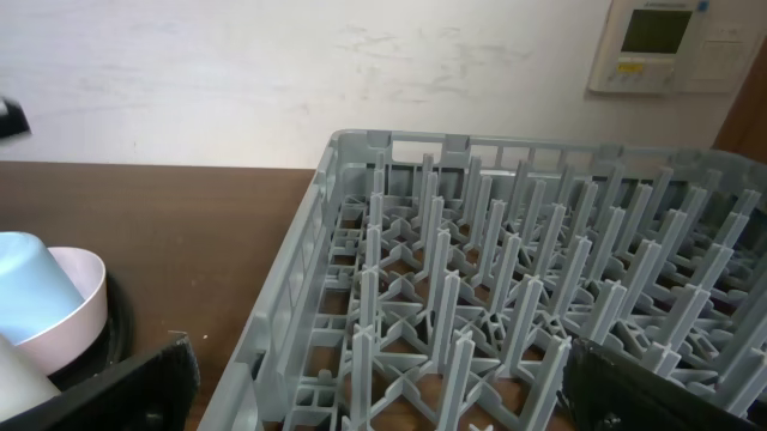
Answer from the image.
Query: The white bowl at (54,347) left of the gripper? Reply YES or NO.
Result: YES
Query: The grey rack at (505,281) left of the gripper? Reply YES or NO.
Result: NO
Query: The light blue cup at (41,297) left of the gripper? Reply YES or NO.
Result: YES
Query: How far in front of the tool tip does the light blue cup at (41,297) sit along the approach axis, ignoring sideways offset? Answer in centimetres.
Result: That'd be 14.1cm.
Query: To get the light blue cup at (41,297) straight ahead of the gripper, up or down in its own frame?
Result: Go down.
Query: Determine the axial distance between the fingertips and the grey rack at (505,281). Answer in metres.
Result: Around 0.191m to go.
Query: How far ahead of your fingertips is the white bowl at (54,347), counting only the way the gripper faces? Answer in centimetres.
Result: 12.7cm or so.
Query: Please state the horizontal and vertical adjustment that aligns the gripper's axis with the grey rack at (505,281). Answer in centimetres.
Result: Aligning the claw with the grey rack at (505,281) in the tool frame takes 9.9cm to the right and 10.9cm down.
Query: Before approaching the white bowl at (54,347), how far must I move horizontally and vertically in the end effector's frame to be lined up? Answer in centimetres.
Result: Move the gripper 22.3cm to the left and 12.1cm down.
